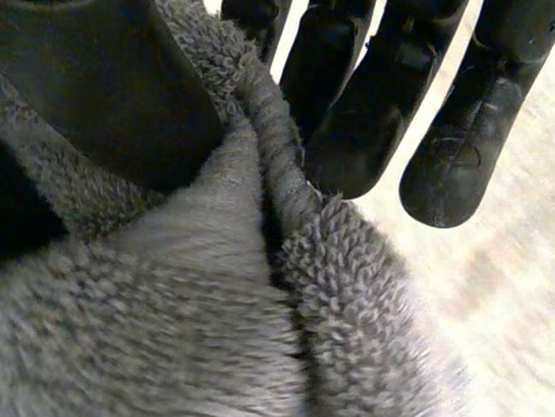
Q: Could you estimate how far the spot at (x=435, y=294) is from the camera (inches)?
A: 21.8 inches
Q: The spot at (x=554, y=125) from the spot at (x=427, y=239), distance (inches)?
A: 6.4 inches
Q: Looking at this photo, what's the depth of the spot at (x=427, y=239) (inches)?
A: 22.2 inches
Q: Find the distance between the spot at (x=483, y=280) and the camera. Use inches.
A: 20.8 inches
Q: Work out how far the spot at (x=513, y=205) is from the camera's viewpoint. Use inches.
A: 20.5 inches
